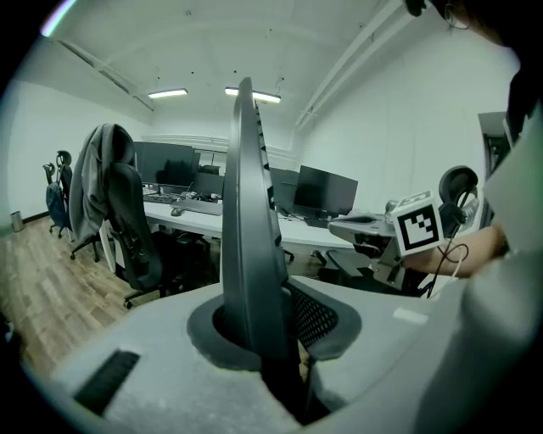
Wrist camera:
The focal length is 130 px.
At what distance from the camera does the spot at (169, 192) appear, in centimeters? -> roughly 105.8 cm
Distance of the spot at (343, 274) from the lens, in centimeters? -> roughly 52.7 cm
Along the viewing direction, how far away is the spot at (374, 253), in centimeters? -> roughly 18.1 cm
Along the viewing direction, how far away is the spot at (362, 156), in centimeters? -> roughly 131.8 cm
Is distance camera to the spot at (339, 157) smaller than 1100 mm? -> no
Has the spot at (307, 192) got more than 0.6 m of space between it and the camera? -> yes
